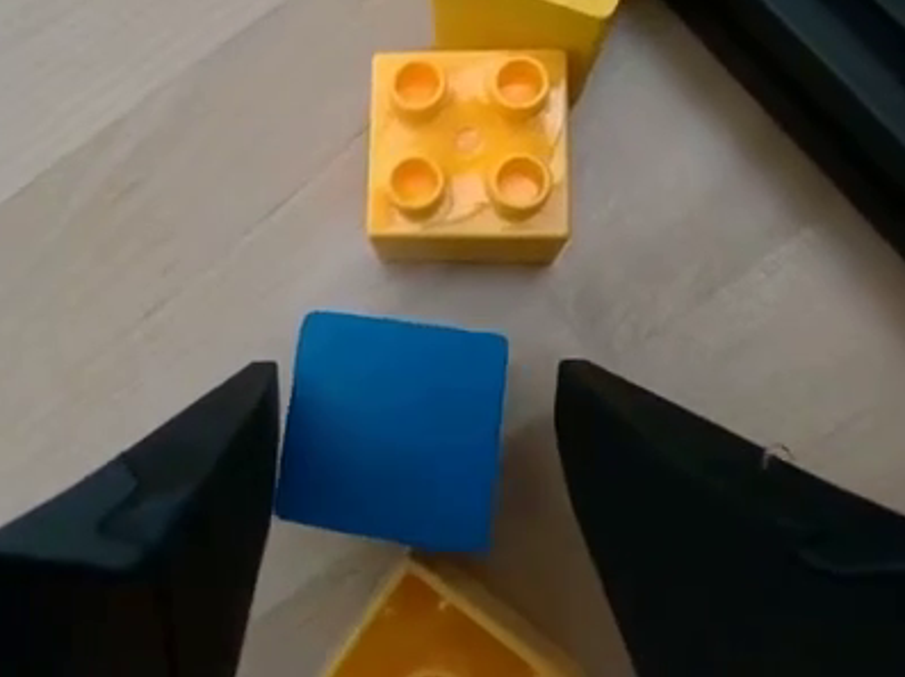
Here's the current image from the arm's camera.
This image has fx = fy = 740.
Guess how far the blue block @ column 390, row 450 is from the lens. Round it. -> I'd say 10 centimeters.
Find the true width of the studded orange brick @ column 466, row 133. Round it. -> Roughly 3 centimeters.
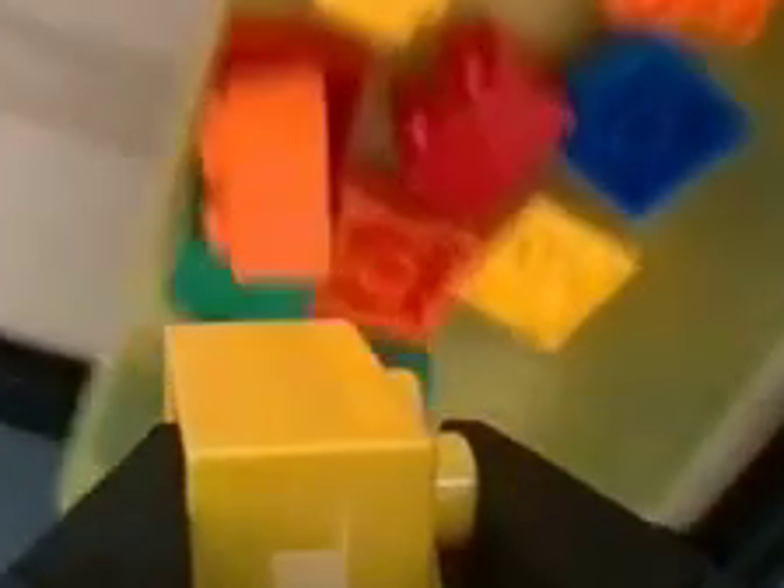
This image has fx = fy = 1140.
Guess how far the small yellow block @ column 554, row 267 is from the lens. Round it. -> I'd say 27 centimeters.
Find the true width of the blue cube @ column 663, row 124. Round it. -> Roughly 3 centimeters.
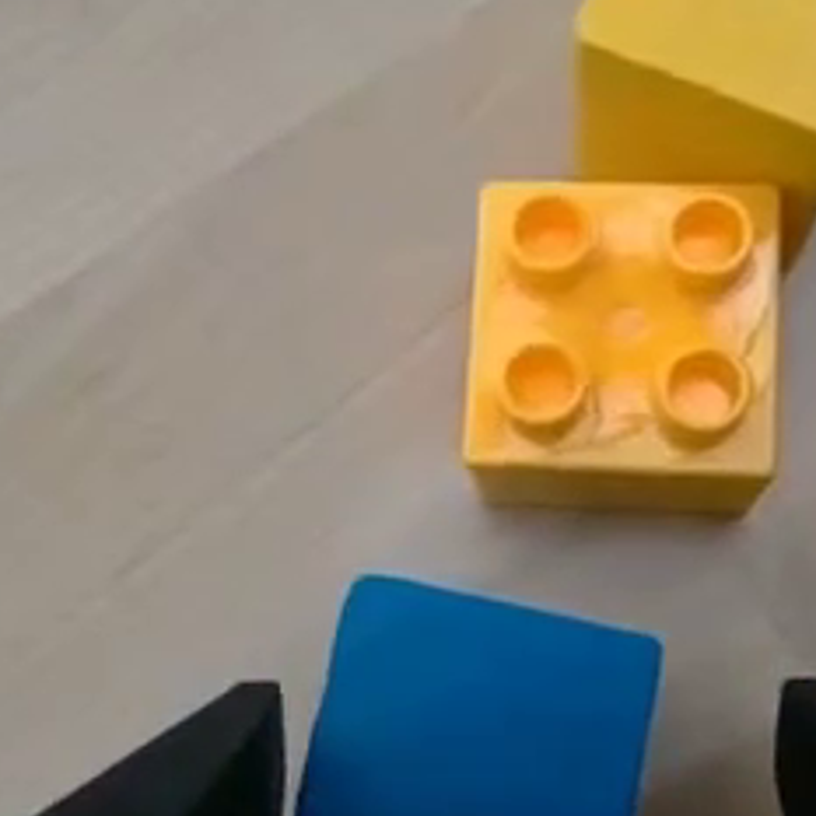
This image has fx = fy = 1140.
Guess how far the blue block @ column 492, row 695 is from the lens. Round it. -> I'd say 10 centimeters.
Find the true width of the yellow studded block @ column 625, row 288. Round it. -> Roughly 3 centimeters.
